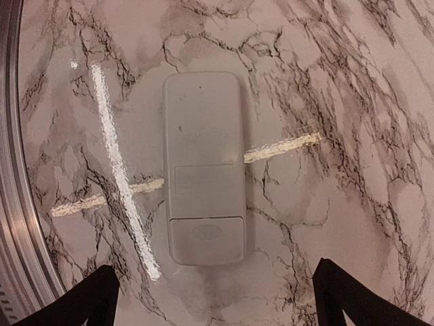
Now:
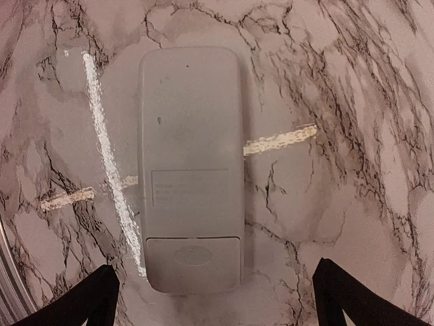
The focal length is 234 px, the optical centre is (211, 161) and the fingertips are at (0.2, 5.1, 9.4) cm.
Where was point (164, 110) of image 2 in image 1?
[183, 121]
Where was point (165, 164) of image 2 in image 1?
[184, 161]
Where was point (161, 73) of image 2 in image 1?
[180, 93]
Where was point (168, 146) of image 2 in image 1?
[187, 148]
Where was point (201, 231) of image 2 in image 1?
[212, 213]
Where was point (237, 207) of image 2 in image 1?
[240, 193]
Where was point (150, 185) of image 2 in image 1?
[174, 177]
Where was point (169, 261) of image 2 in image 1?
[188, 237]
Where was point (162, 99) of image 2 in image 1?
[181, 113]
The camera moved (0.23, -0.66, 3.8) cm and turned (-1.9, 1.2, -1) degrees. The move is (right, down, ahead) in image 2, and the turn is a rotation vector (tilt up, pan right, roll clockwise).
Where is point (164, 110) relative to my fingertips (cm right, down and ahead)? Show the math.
Match in image 1: (183, 121)
Lens distortion: small
Corrected for the turn = (183, 121) rotated by (1.9, -1.2, 1) degrees = (179, 112)
Shift in x = 179 - 164 = 15 px
Pixels from centre = 179 - 211 = -32 px
Depth = (focal length × move right - pixels from centre × move ahead) / shift = (234 × 0.23 - (-32) × 3.8) / 15 = (53.82 - (-121.6)) / 15 = 175.42 / 15 = 11.7 cm
Right of the camera = (x - centre x) × depth / focal length = (164 - 211) × 11.7 / 234 = -2.4 cm
Down from the camera = (y - centre y) × depth / focal length = (110 - 161) × 11.7 / 234 = -2.5 cm
From the fingertips = (right, down, depth) - fingertips = (-2.4, -2.5, 11.7) - (0.2, 5.1, 9.4) = (-2.6, -7.6, 2.3) cm
Between the fingers? no
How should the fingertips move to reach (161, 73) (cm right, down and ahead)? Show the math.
Match in image 1: (180, 93)
Lens distortion: too large to triangulate
Depth ≈ 11.2 cm
Right of the camera ≈ -2.6 cm
Down from the camera ≈ -4.5 cm
From the fingertips = (right, down, depth) - fingertips = (-2.6, -4.5, 11.2) - (0.2, 5.1, 9.4) = (-2.8, -9.6, 1.8) cm
Between the fingers? no
